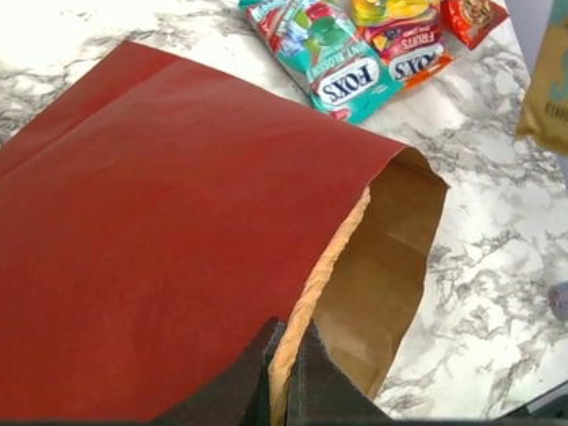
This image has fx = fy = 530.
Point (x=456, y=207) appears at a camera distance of 0.657 m.
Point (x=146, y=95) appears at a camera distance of 0.293 m.
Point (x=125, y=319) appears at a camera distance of 0.178 m.
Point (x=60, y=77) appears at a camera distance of 0.460 m.
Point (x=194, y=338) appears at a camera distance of 0.161 m.
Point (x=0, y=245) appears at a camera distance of 0.227 m.
